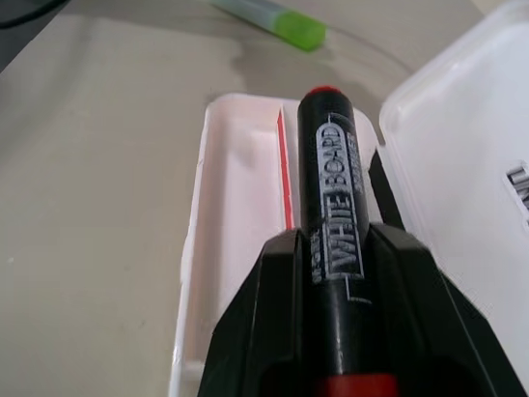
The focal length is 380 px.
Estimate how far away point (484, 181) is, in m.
0.16
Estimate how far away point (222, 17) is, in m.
0.31
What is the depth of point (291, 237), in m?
0.09
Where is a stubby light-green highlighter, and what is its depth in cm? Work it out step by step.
Pixel: (267, 16)
Edges: (260, 28), (272, 2)
Size in the image = √((272 − 260)² + (28 − 2)²) = 29 px
True size ≈ 2.2 cm
Distance = focal length × true size ÷ size in the image = 380 × 2.2 ÷ 29 = 28.8 cm
